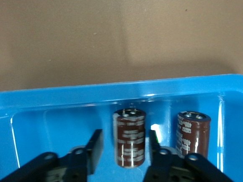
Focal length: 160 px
I'm aiming for the glossy blue tray at 234,90: left or right from here? Return JSON.
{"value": "right"}

How far is the capacitor at 130,143 from where the fingertips are, in centimetres? Return JSON.
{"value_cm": 3}

According to the camera on the gripper, do we move up or down to point at the glossy blue tray at 234,90? Return JSON.
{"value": "up"}

